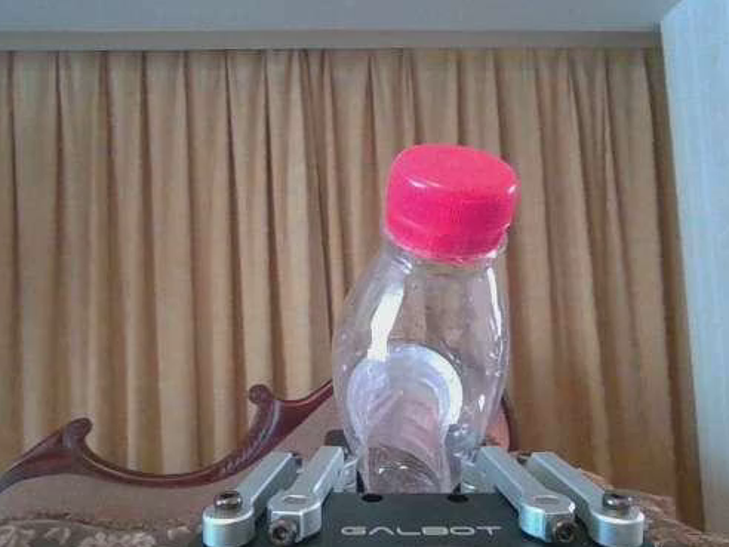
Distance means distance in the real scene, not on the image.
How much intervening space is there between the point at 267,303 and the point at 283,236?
0.279m

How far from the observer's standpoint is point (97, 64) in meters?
2.448

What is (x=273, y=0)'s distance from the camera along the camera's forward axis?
207.1 centimetres

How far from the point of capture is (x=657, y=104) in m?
2.599

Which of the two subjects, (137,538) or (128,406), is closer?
(137,538)

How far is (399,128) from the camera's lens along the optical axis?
8.310ft

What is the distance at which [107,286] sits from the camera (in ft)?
7.646

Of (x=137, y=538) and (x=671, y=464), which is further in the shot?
(x=671, y=464)

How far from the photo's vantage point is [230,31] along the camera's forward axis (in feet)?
7.604

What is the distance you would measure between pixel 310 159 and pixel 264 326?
0.719 metres

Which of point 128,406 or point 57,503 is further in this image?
point 128,406

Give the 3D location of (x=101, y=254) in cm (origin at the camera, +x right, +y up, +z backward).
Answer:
(-105.7, 7.6, -234.5)

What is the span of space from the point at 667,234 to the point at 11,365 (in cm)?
277.7

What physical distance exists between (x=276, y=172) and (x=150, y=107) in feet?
1.924

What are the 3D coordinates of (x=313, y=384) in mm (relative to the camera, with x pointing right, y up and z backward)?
(-201, -439, -2267)

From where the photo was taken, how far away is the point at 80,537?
148.3cm

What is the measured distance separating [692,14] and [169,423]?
243.5 cm

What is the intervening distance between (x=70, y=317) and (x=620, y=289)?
2301mm

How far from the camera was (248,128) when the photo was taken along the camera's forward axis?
244.1 cm

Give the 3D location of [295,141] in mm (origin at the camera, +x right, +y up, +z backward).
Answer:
(-283, 541, -2428)

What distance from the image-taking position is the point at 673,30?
213.9cm
